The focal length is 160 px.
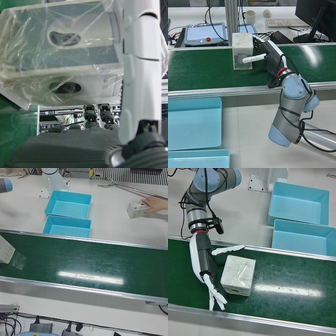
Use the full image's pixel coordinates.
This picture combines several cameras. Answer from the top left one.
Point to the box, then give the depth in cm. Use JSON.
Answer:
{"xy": [63, 63], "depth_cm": 12.6}

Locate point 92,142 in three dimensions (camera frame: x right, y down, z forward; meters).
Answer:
(0.004, 0.029, 0.081)

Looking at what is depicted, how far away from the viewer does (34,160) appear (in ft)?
0.227

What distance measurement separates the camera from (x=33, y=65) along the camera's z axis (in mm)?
127

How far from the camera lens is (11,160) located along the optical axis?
0.224 ft

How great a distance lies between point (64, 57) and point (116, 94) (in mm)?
81

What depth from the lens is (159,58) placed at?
0.230 feet

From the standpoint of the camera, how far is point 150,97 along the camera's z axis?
2.61 inches

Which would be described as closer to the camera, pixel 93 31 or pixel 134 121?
pixel 134 121

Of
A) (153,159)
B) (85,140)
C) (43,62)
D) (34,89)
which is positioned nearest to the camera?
(153,159)

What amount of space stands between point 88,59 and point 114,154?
73 millimetres

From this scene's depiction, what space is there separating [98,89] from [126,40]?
0.090m

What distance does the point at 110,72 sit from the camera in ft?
0.428

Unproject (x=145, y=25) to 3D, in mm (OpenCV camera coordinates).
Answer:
(27, -25, 72)

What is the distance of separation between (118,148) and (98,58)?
0.070 meters

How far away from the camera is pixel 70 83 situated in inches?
5.57

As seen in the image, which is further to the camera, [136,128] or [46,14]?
[46,14]

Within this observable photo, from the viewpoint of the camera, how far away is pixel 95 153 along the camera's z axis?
72 millimetres
